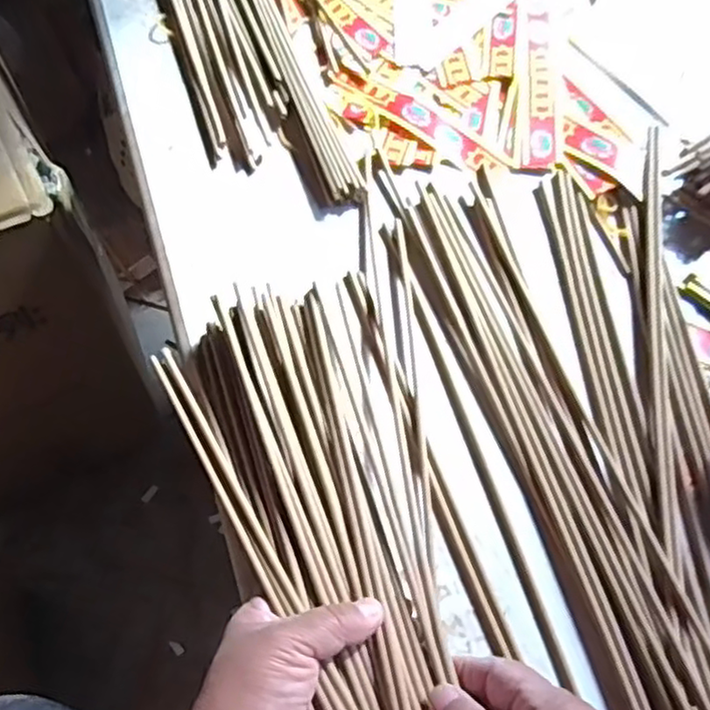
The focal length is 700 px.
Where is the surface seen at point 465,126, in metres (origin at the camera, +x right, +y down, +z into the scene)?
(0.068, -0.140, 0.524)

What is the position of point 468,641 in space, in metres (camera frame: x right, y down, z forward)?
(0.060, 0.153, 0.356)

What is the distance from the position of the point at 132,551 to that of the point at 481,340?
0.54 meters

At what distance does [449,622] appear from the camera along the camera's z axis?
36.0cm

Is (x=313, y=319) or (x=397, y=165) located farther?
(x=397, y=165)

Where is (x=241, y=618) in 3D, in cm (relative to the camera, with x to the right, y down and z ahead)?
(-5.5, 13.0, 31.9)

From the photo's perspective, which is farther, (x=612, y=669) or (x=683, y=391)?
(x=683, y=391)

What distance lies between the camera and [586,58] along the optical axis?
21.98 inches

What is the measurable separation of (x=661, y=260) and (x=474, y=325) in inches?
4.83

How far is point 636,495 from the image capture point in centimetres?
40.0

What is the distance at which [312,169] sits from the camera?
0.50 metres

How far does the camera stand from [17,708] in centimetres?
32.8

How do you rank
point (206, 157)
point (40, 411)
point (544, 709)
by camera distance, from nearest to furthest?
point (544, 709)
point (206, 157)
point (40, 411)

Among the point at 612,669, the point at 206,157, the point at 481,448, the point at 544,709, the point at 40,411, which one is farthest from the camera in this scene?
the point at 40,411

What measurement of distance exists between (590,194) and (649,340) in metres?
0.11

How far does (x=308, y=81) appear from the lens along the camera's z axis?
0.53m

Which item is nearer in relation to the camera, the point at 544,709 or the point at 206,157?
the point at 544,709

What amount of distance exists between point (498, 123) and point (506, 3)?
0.10 meters

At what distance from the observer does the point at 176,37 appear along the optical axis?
54.9 cm

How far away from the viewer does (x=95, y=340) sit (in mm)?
661

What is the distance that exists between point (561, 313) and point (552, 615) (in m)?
0.18

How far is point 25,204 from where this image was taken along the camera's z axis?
522 mm

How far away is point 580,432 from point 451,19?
313 millimetres
